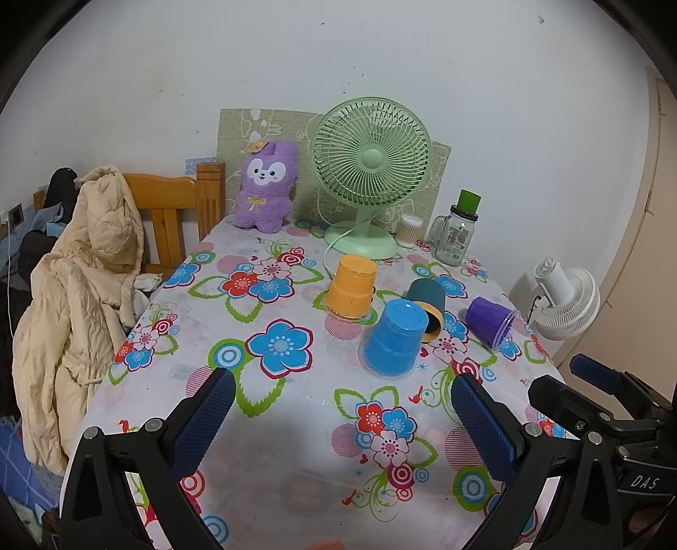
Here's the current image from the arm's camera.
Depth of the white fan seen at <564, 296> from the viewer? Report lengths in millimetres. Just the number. 622
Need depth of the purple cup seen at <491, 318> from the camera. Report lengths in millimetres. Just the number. 363
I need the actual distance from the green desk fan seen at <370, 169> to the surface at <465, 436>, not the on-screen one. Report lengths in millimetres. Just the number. 422
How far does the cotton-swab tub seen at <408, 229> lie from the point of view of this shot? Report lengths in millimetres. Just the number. 623
